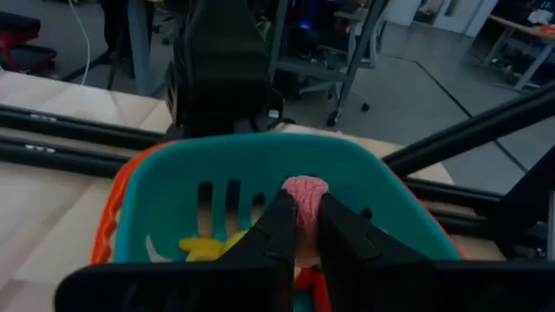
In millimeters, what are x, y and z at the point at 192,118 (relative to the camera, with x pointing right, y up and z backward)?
(-81, 38, -260)

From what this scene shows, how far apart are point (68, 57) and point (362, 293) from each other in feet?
9.93

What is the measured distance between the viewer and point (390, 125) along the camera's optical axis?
2535 millimetres

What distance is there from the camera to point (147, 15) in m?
1.70

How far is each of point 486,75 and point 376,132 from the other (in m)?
3.73

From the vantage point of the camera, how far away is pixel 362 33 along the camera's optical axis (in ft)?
6.52

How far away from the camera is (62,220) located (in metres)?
0.26

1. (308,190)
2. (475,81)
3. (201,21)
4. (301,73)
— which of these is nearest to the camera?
(308,190)

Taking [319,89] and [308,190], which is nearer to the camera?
[308,190]

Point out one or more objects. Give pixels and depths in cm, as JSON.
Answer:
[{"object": "small pinkish-red fruit", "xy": [303, 191], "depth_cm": 10.3}]

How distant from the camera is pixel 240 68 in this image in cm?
22.9

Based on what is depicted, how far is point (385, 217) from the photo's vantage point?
0.25 meters

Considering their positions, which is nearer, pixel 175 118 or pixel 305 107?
pixel 175 118

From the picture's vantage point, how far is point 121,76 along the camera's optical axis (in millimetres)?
2253

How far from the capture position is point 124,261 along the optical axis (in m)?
0.15

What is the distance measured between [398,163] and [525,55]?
610.7 cm

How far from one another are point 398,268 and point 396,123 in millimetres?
2782

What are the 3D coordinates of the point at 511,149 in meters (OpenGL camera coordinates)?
(2.203, 0.089, -2.640)
